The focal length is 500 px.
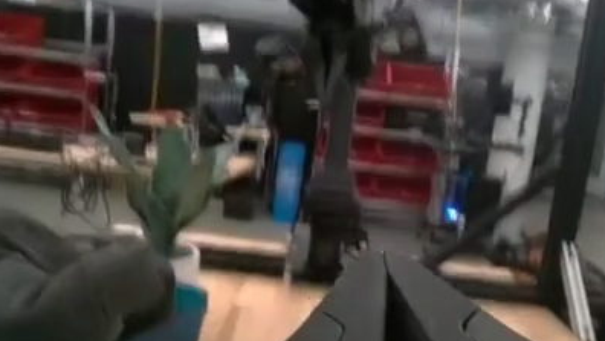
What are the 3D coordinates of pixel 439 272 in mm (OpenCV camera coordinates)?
(224, 167, 789)

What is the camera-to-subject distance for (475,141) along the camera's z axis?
4.395 metres

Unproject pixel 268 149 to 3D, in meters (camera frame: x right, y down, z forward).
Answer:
(-0.301, -0.190, 4.547)

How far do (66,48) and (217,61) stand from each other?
1447 millimetres

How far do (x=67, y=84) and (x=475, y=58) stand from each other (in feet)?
12.774

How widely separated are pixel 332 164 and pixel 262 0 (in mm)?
4637

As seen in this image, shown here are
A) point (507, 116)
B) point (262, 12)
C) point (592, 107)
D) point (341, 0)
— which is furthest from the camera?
point (262, 12)

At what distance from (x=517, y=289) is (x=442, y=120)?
151.64 inches

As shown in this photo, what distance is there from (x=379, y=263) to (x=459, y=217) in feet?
14.314

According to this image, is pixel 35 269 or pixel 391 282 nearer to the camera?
pixel 391 282

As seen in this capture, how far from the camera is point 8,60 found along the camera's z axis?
495.9 centimetres

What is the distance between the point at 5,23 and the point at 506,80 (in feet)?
15.545

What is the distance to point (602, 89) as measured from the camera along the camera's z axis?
2.321 ft

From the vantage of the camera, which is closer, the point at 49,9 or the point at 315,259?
the point at 315,259

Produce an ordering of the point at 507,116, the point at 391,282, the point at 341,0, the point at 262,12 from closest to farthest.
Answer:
the point at 391,282 < the point at 341,0 < the point at 507,116 < the point at 262,12

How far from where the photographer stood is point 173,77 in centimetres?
504.8

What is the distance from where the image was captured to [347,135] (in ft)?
2.530

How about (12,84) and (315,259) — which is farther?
(12,84)

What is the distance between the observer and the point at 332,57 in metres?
0.504

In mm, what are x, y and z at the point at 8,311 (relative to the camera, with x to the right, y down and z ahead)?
(-210, 101, 364)

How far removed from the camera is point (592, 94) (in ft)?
2.338

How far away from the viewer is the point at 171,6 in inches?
197.72

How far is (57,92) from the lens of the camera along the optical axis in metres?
4.984
